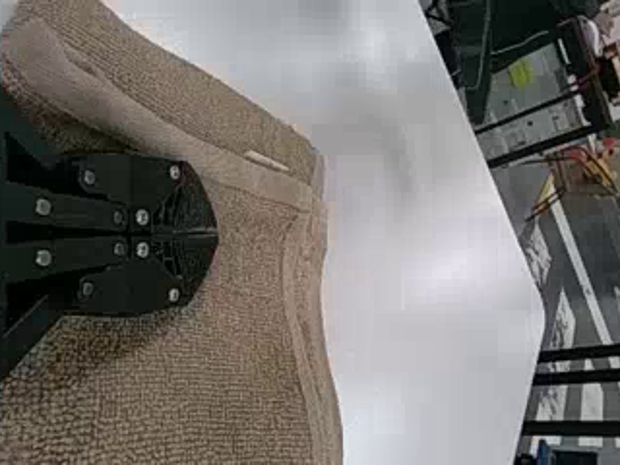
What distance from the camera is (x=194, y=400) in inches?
7.66

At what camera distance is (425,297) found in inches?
15.23

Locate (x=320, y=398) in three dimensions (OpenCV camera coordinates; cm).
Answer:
(0.7, 9.7, 24.8)

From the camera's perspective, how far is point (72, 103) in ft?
0.641

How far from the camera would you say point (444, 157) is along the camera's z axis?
0.509 meters

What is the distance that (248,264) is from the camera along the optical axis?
0.779 feet

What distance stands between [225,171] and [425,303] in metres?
0.232

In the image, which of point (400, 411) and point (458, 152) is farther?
point (458, 152)

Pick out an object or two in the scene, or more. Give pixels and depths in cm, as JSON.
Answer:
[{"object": "towel", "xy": [231, 378], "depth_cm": 21.0}]

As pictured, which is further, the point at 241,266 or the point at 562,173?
the point at 562,173

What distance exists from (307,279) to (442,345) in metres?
0.189

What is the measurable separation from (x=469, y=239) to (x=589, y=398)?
3961 mm

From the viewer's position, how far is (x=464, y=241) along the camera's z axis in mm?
482

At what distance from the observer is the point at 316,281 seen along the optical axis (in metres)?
0.276

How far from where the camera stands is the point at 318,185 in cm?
30.7

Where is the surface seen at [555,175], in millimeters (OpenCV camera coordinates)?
(2755, -644, 4439)

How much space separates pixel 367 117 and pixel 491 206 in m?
0.282

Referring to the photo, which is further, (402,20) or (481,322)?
(402,20)
